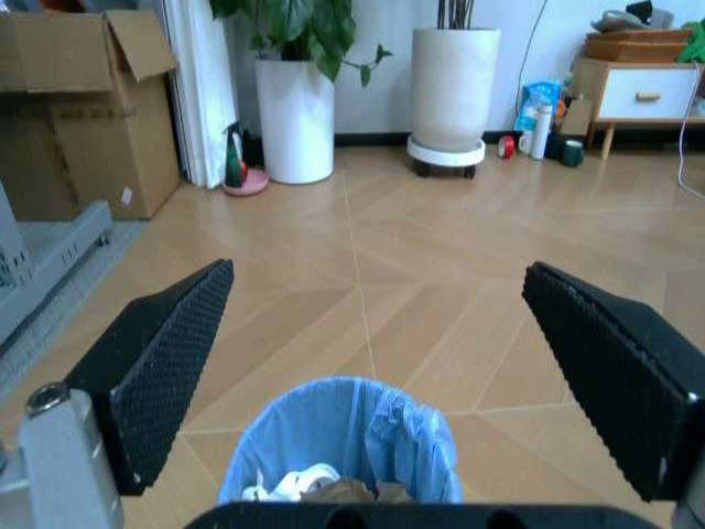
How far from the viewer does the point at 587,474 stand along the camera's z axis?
664 millimetres

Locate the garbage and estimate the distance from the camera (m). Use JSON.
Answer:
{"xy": [302, 483], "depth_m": 0.471}

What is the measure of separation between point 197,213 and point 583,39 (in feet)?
7.32

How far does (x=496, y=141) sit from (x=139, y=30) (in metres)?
1.93

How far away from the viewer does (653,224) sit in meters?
1.42

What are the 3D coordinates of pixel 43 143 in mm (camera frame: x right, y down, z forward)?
(-1088, -327, 1264)

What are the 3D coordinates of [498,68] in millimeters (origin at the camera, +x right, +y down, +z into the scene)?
(876, -868, 2086)

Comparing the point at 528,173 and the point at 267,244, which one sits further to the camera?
the point at 528,173

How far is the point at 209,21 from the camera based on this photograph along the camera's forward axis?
1473 mm

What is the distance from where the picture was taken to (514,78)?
2115 mm

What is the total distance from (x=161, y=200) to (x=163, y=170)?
10.3 centimetres

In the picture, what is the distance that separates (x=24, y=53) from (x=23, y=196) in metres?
0.42

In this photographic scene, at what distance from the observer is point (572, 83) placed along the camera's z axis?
207.9 centimetres

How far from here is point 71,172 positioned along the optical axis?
4.309 feet

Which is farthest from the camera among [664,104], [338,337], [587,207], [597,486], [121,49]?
[664,104]

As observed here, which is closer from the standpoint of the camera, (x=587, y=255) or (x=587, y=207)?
(x=587, y=255)

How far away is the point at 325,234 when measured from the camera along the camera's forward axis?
1.34 m

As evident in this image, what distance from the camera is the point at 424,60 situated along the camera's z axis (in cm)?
162.1
